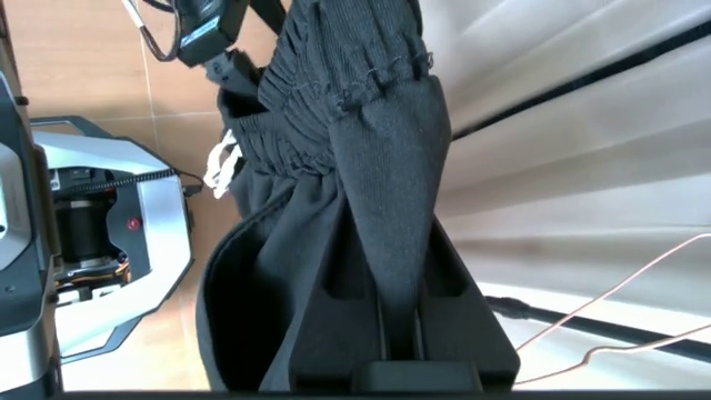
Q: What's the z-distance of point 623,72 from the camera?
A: Approx. 51.4 centimetres.
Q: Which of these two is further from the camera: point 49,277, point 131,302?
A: Point 131,302.
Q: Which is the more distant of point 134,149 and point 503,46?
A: Point 134,149.
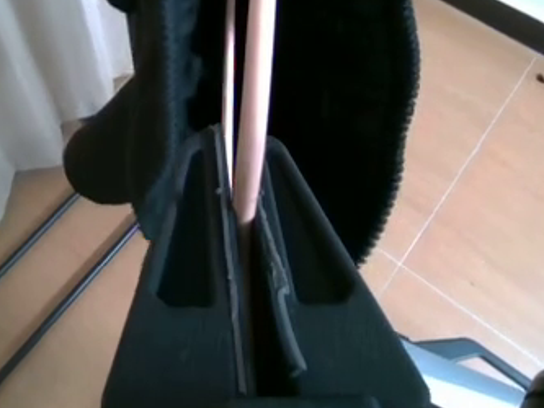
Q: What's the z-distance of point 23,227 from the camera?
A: Approx. 113.7 centimetres.
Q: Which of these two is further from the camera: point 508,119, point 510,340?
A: Point 508,119.
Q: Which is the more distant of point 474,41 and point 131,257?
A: Point 474,41.
